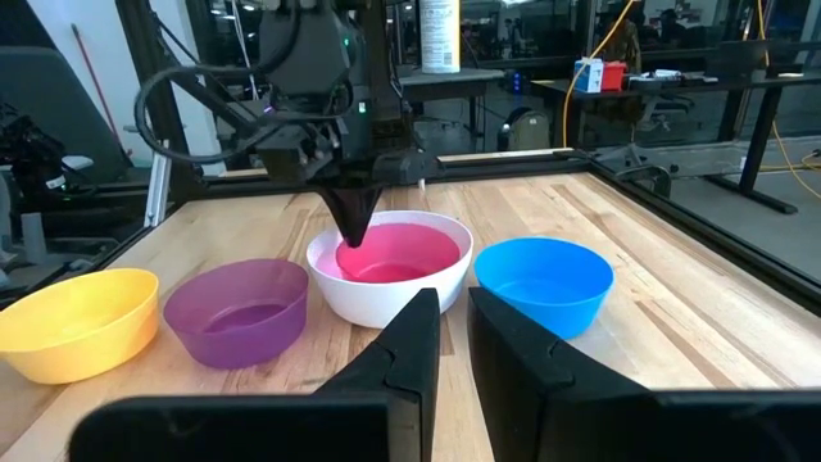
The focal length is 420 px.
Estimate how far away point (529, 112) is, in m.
3.406
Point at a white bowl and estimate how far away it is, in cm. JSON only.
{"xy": [384, 298], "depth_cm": 33.0}
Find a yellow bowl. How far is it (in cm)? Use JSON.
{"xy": [78, 320], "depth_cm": 38.8}
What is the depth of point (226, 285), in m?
0.405
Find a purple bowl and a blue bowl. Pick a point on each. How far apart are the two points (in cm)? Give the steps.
Purple bowl: at (237, 308), depth ≈ 41.1 cm
Blue bowl: at (545, 282), depth ≈ 41.5 cm
Offset across the image ≈ 30.6 cm
Depth offset = 41.5 − 41.1 = 0.4 cm
Distance = √(offset across the image² + depth offset²) = √(30.6² + 0.4²) = 30.6 cm
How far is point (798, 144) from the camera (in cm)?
342.3
